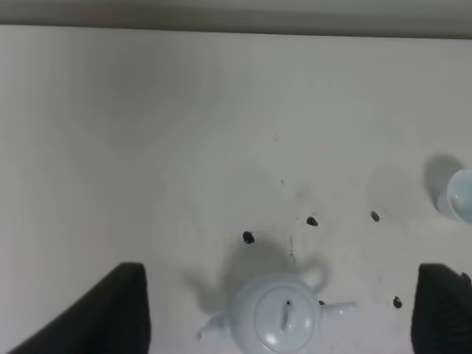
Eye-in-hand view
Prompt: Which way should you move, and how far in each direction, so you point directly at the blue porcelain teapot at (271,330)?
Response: 2 millimeters left and 187 millimeters down

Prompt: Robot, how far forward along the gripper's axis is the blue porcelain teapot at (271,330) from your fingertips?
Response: 191 millimeters

